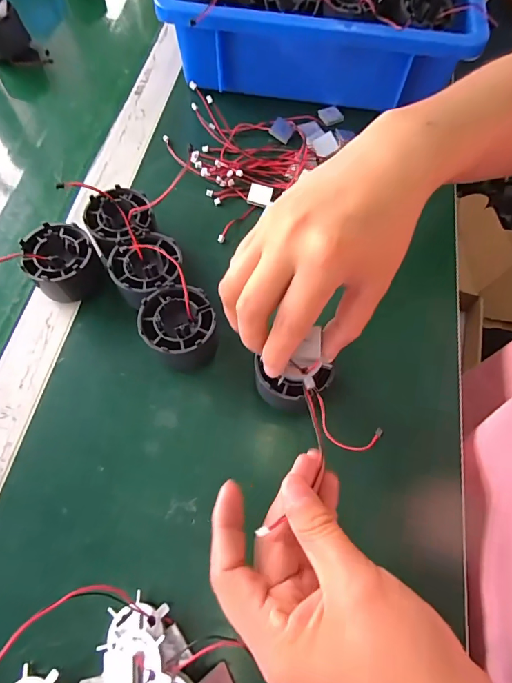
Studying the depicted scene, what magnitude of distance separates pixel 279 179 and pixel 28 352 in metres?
0.263

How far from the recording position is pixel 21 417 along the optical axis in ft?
0.871

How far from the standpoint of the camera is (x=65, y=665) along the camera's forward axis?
0.203 metres

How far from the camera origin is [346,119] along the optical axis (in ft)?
1.332

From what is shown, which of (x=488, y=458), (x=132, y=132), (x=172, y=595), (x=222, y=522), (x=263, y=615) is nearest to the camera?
(x=263, y=615)

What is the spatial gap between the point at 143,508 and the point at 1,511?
0.292 feet

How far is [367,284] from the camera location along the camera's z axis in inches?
8.20

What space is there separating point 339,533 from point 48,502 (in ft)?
0.617

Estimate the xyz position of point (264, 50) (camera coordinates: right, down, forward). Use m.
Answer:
(0.008, -0.268, 0.371)

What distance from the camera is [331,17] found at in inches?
13.50

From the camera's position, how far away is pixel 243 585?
0.523ft

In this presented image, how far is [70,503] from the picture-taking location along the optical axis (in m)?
0.241

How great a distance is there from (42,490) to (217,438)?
118mm

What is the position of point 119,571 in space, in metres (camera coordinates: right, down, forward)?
(-0.083, 0.140, 0.224)

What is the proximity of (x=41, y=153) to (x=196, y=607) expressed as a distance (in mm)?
409

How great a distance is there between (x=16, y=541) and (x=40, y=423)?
0.075 metres

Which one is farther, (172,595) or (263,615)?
(172,595)

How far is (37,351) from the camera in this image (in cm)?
28.8

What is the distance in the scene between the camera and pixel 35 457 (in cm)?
25.3

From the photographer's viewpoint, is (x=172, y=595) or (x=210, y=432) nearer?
(x=172, y=595)

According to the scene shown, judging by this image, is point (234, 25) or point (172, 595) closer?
point (172, 595)

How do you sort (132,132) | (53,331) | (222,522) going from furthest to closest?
1. (132,132)
2. (53,331)
3. (222,522)

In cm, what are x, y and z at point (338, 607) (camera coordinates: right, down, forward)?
(3.1, 10.2, 14.1)
